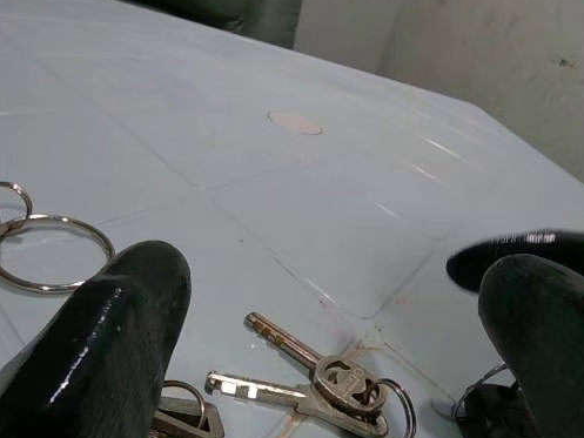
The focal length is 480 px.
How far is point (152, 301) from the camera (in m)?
0.078
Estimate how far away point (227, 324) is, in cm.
17.4
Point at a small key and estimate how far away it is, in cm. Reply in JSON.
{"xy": [301, 398], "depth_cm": 15.4}
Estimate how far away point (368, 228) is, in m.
0.277
